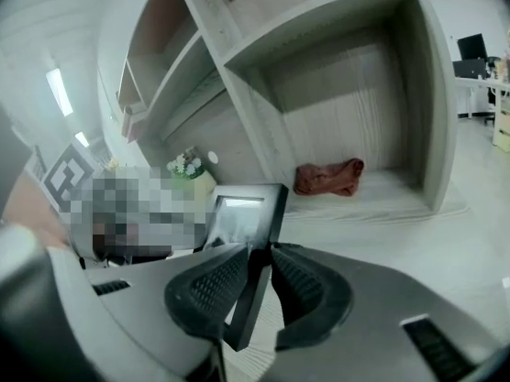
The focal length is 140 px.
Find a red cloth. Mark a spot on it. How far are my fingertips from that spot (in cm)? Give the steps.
Where the fingertips would meet: at (249, 238), depth ≈ 10.7 cm
Red cloth: at (329, 177), depth ≈ 25.6 cm
Ahead = object depth − fingertip depth = 25.6 − 10.7 = 14.9 cm
Right of the fingertips ≈ 14.9 cm
Down from the fingertips ≈ -4.6 cm
Straight-line distance = √(ahead² + right² + down²) = √(14.9² + 14.9² + (-4.6)²) = 21.6 cm
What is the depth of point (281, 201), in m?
0.126
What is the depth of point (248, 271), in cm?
10.8
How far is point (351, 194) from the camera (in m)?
0.219
